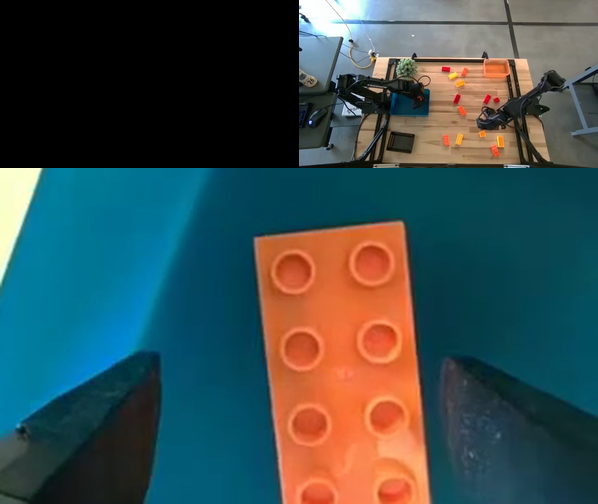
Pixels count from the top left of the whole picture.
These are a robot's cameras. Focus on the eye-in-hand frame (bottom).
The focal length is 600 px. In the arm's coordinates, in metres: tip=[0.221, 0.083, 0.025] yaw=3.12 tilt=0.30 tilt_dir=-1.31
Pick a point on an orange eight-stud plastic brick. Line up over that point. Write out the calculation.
Orange eight-stud plastic brick: at (344, 370)
Where the gripper would land: (312, 375)
Error right in the picture ≈ 0.007 m
Error up in the picture ≈ 0.000 m
Picture right, in the arm's axes = (cos(yaw), sin(yaw)) = (cos(3.12), sin(3.12)) = (-1.000, 0.022)
Picture up, in the arm's axes = (-sin(yaw), cos(yaw)) = (-0.022, -1.000)
Move = error right * picture right + error up * picture up = 0.007 * (-1.000, 0.022) + 0.000 * (-0.022, -1.000) = (-0.007, 0.000) m
Target = tip + move = (0.221, 0.083) + (-0.007, 0.000) = (0.214, 0.083) m
Distance to move = sqrt((-0.007)^2 + 0.000^2) = 0.007 m
Lined up before the move (within 0.02 m)? 0.007 < 0.02, so yes
